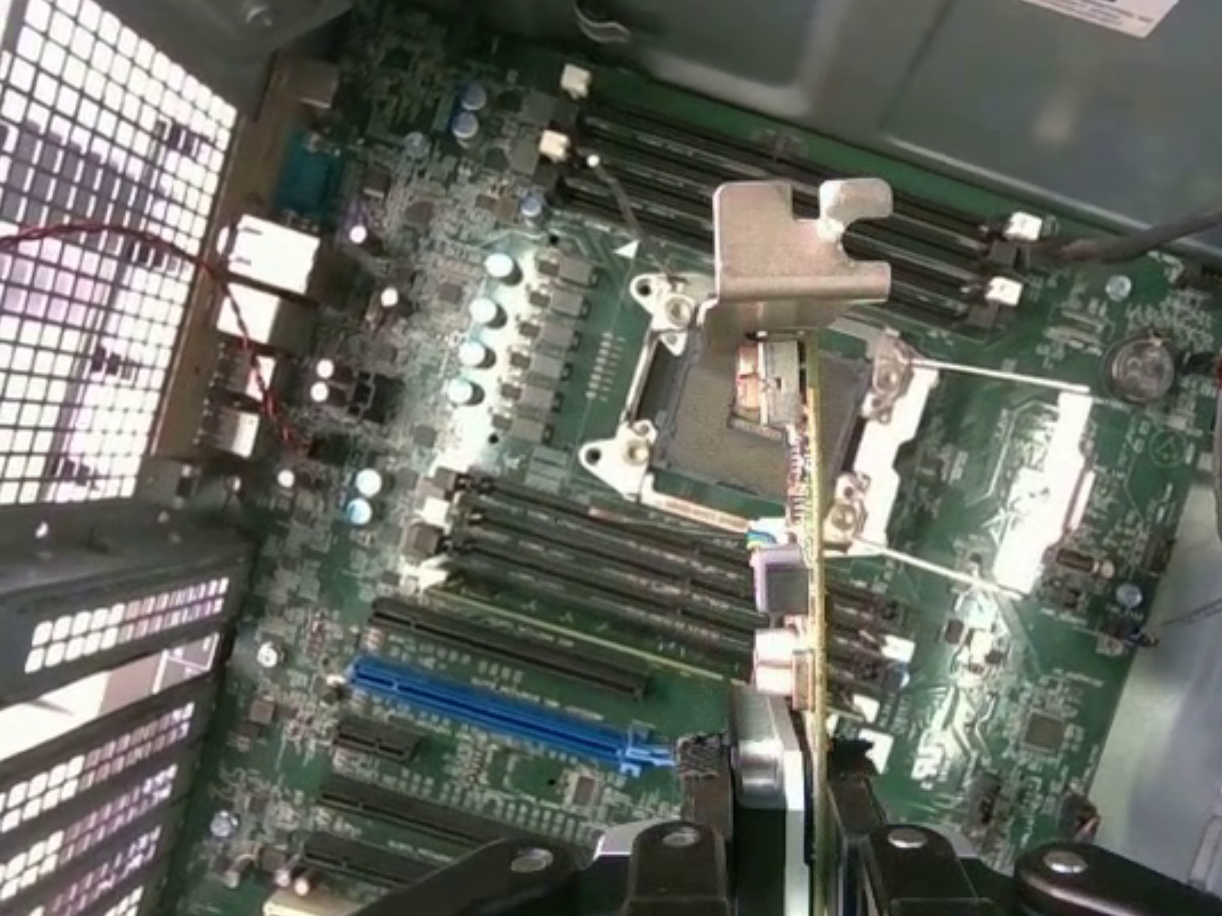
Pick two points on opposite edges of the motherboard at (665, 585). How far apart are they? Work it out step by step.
Actual size ≈ 29.2 cm
Endpoints: (251, 467), (1112, 714)
Size in pixels = √((1112 - 251)² + (714 - 467)²) = 896 px
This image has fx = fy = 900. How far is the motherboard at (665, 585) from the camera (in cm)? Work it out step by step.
Depth = focal length × actual size / size in pixels = 900 × 29.2 / 896 = 29.3 cm
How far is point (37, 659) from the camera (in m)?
0.199
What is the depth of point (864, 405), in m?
0.288
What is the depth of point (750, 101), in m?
0.282
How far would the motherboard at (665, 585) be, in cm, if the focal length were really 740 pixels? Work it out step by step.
Depth = focal length × actual size / size in pixels = 740 × 29.2 / 896 = 24.1 cm
